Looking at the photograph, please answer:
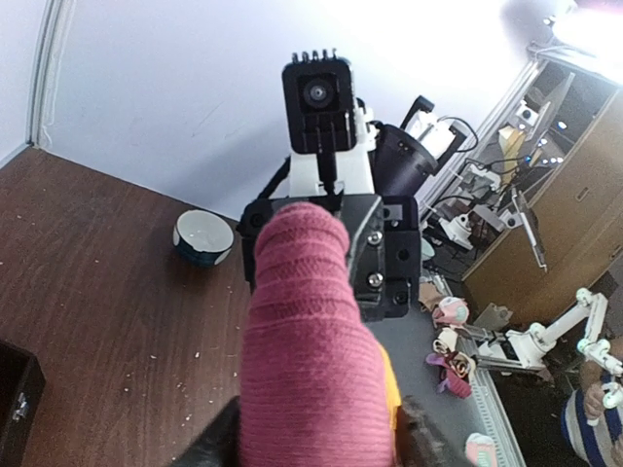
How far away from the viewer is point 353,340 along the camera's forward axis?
0.243ft

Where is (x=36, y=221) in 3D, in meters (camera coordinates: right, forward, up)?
(-0.510, 0.436, 0.040)

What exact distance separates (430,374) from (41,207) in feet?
2.894

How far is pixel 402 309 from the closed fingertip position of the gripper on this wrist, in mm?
95

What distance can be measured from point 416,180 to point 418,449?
20.9 cm

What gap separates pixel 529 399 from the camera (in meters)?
0.828

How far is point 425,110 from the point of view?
0.418m

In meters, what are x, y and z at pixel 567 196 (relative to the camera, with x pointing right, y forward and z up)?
(1.988, 2.113, 0.382)

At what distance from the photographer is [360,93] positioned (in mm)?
654

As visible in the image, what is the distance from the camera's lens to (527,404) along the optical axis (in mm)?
803

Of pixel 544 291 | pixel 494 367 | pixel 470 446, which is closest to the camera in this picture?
pixel 470 446

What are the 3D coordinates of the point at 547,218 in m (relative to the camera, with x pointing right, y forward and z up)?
(1.859, 2.240, 0.205)

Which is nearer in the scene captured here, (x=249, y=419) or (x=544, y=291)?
(x=249, y=419)

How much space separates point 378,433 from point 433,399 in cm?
65.9

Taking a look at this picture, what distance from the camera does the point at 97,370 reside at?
346 millimetres

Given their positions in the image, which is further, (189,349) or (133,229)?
(133,229)

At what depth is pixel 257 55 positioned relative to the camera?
58.0 centimetres

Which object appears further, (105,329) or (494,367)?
(494,367)

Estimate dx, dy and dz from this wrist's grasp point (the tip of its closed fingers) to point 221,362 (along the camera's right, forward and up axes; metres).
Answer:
(-0.152, 0.371, -0.129)

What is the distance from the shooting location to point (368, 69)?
0.619 meters

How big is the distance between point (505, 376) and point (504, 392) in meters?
0.079

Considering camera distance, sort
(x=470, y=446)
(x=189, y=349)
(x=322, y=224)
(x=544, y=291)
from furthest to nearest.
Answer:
1. (x=544, y=291)
2. (x=470, y=446)
3. (x=189, y=349)
4. (x=322, y=224)

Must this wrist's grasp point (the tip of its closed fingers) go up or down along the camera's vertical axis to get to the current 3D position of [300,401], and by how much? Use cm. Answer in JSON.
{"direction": "up", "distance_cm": 1.9}

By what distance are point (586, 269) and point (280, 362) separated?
2873 mm

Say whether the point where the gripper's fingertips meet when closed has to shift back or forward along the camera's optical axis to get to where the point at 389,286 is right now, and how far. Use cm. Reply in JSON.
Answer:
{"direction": "forward", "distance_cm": 8.4}

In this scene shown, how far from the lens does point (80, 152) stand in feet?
2.130

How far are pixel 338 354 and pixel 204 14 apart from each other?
68.6 cm
